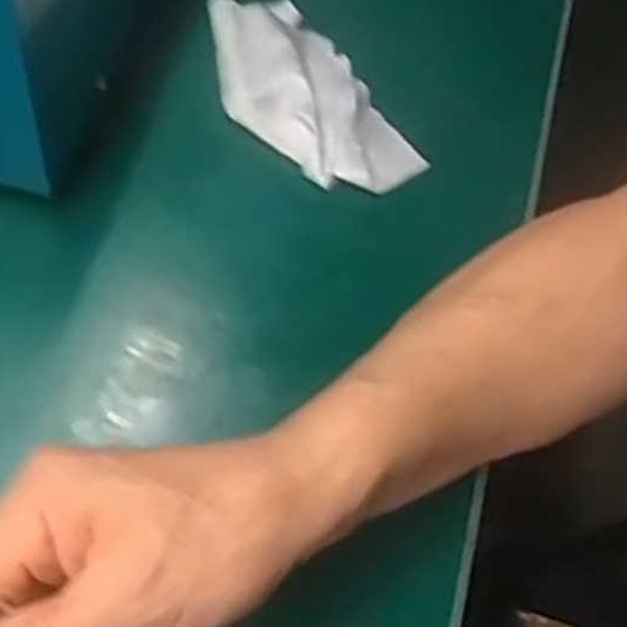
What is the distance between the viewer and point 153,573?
0.849 ft

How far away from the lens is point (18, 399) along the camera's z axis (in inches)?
14.98

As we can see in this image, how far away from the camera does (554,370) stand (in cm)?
34.7

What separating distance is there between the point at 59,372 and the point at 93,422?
2.8cm

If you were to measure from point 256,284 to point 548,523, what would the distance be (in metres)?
0.42

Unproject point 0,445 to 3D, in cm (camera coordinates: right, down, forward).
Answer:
(-13.0, 5.5, 37.1)

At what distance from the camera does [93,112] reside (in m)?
0.44

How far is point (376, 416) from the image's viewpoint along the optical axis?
307 millimetres

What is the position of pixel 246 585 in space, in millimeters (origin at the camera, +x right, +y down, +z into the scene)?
(-20, 82, 270)

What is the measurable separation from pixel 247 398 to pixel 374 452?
11.1 cm

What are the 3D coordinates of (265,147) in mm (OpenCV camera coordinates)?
(-24, -83, 464)

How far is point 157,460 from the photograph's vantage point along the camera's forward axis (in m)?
0.28

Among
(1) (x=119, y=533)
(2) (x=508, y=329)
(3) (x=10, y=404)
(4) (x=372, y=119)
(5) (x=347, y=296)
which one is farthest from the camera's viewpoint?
(4) (x=372, y=119)

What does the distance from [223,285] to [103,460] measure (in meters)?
0.16

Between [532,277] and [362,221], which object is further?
[362,221]

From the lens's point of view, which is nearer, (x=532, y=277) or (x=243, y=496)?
(x=243, y=496)

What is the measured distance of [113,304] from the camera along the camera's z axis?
1.346 ft

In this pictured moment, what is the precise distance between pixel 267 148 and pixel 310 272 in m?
0.07

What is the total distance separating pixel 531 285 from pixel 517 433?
0.06m

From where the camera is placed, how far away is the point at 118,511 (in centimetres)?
26.5

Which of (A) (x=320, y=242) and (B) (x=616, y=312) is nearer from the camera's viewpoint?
(B) (x=616, y=312)

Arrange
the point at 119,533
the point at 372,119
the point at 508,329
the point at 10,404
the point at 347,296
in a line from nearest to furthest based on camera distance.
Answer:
the point at 119,533 → the point at 508,329 → the point at 10,404 → the point at 347,296 → the point at 372,119

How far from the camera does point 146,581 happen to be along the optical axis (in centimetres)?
25.8
